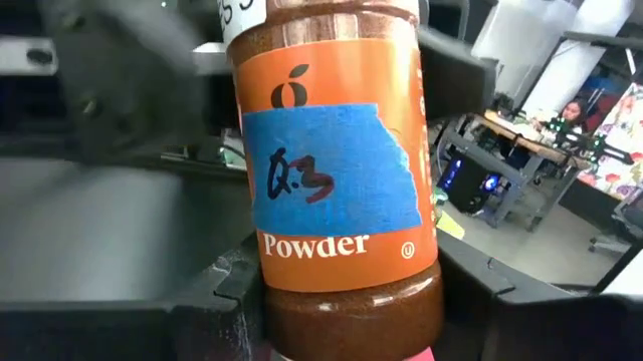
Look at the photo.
Query: From where the camera stands, is the spot at pixel (515,54) or the spot at pixel (291,110) closer? Reply in plain English.
Result: It's the spot at pixel (291,110).
Query: Is the spot at pixel (590,264) less than 23 feet away from where the picture was taken? Answer yes or no.
Result: Yes
Query: farther from camera: the spot at pixel (412,190) or the spot at pixel (529,103)? Reply in plain English.
Result: I'd go with the spot at pixel (529,103).
